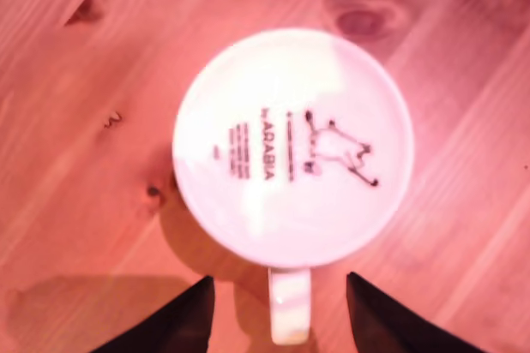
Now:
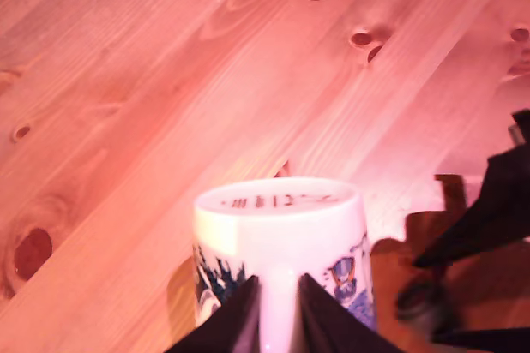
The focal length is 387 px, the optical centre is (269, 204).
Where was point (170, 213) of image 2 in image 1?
out of view
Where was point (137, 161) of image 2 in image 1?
out of view
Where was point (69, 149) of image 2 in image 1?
out of view
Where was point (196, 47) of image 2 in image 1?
out of view
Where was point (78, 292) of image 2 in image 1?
out of view
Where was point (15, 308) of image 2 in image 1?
out of view
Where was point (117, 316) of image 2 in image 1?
out of view
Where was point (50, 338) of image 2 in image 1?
out of view
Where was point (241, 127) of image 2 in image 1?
out of view
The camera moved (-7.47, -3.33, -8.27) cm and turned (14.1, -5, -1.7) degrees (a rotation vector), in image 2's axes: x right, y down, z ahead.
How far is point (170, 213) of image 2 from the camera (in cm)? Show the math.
Same point in image 1: out of view, so can't triangulate
Estimated depth ≈ 29.4 cm
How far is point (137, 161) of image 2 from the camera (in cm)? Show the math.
Same point in image 1: out of view, so can't triangulate
Estimated depth ≈ 30.6 cm
